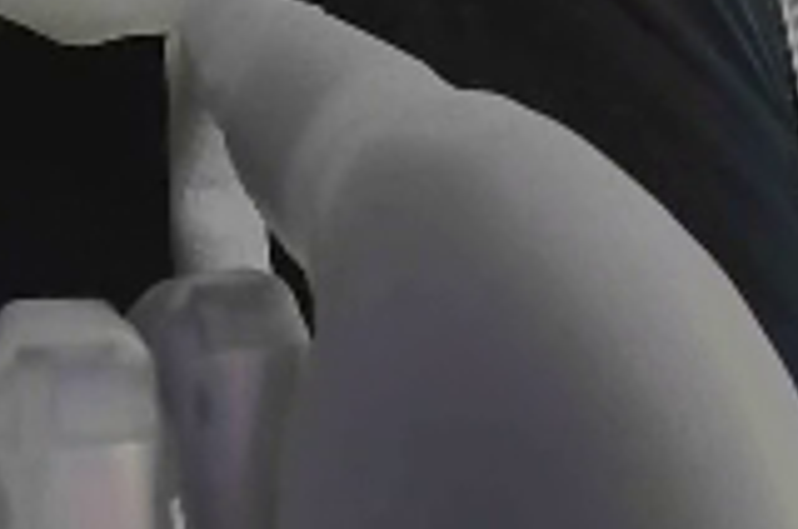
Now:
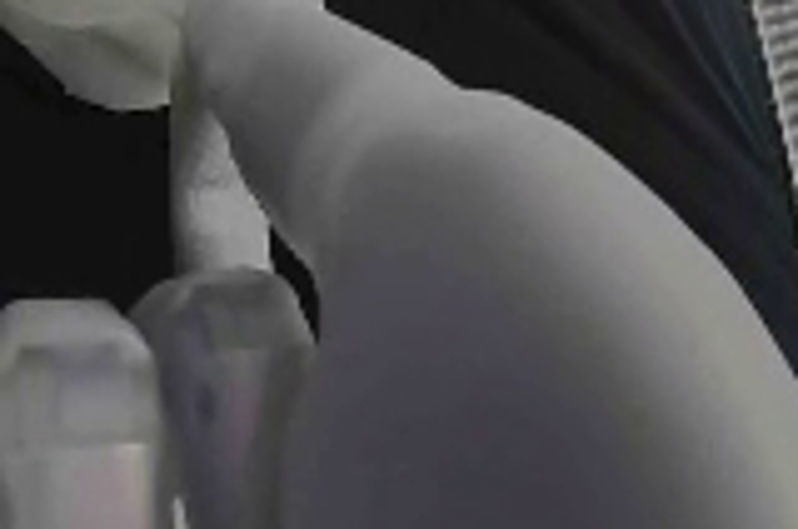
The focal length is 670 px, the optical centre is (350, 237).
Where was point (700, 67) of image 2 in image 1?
[716, 5]
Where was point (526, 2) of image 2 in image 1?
out of view
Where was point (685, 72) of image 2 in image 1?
[701, 8]
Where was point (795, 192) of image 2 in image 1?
out of view
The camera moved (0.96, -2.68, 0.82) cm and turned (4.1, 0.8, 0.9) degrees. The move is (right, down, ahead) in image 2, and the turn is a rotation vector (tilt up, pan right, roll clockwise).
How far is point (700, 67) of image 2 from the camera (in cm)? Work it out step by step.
Same point in image 1: (716, 5)
Lens distortion: too large to triangulate
Depth ~ 136.1 cm
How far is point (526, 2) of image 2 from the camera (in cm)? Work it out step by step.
Same point in image 1: out of view, so can't triangulate
Depth ~ 106.2 cm
